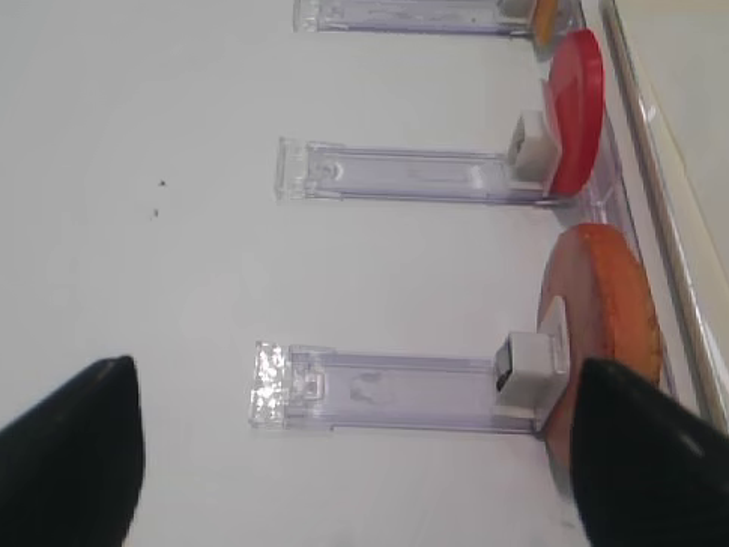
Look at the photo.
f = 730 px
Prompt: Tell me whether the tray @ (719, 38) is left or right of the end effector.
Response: I'm going with right.

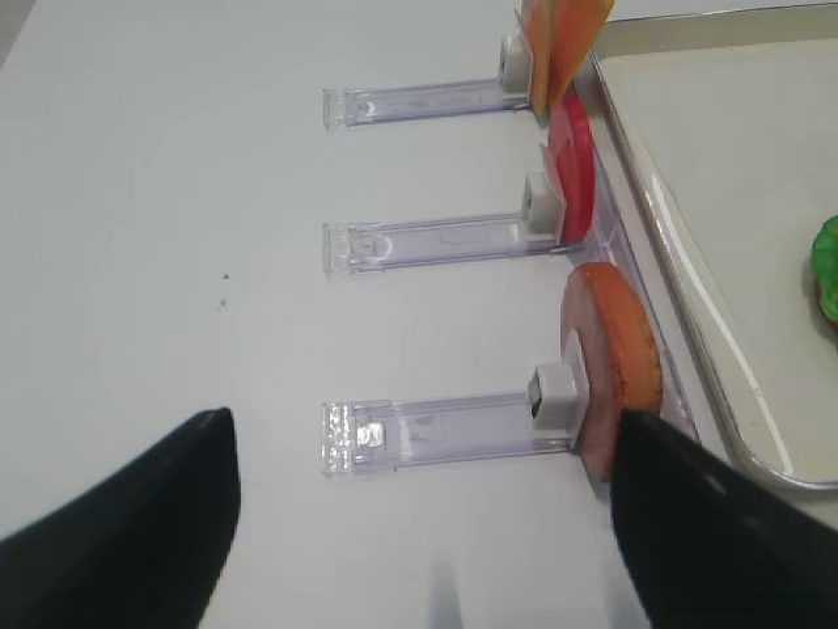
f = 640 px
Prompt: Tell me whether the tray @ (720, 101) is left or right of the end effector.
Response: I'm going with right.

